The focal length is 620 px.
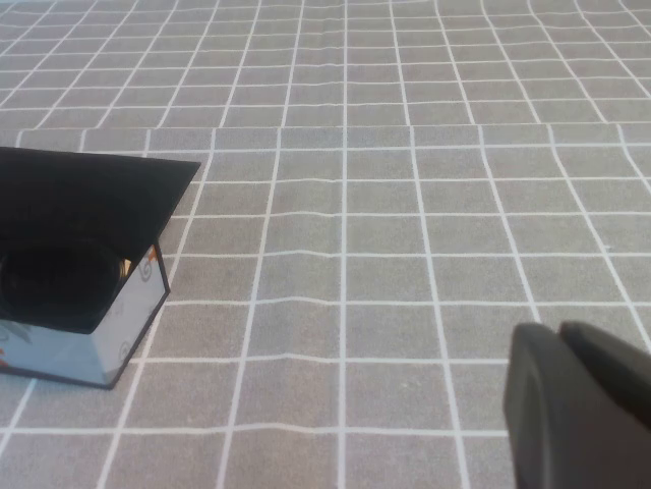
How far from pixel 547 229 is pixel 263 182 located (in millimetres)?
182

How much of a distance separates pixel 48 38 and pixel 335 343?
506 mm

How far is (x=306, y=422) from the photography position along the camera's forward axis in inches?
10.63

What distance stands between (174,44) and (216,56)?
57mm

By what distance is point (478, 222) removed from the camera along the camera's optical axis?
0.37 metres

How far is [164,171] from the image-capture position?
0.35m

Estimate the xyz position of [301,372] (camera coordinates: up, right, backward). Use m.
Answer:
(-0.054, -0.010, -0.290)

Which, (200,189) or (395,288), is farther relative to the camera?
(200,189)

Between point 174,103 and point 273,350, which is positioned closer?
point 273,350

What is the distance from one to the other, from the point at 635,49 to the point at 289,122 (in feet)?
1.07

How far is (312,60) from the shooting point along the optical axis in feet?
1.85

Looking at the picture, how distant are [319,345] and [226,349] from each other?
0.150ft

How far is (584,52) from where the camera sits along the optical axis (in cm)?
55.6

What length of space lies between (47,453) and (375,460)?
138 mm

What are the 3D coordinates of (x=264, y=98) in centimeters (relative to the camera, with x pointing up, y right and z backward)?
(13.1, -4.8, -50.9)

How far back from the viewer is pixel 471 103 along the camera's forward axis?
0.49m

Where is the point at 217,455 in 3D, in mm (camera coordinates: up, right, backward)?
(-82, -44, -258)

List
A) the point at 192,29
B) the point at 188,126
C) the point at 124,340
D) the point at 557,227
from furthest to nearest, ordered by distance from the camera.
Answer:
the point at 192,29 > the point at 188,126 > the point at 557,227 > the point at 124,340

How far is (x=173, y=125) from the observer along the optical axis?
0.48m

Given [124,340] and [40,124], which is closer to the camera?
[124,340]

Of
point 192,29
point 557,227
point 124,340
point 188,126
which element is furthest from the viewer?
point 192,29

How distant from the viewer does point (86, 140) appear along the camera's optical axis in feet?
1.52

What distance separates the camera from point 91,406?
280 mm
